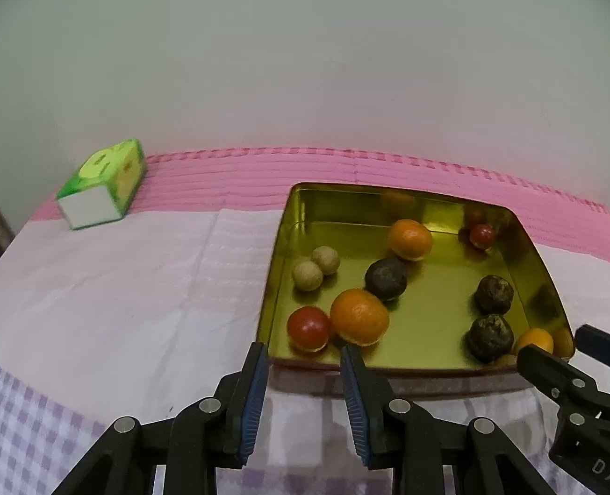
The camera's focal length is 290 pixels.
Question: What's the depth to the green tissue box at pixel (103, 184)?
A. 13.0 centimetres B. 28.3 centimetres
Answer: B

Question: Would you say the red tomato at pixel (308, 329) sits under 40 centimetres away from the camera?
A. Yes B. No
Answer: A

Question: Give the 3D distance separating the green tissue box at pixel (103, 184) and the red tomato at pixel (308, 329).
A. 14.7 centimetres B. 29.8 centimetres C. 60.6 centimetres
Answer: B

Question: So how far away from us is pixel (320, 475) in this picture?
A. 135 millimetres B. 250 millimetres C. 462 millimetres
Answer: A

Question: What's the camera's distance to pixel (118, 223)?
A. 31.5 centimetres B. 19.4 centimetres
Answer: A

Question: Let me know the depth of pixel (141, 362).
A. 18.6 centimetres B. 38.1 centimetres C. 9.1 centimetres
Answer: A

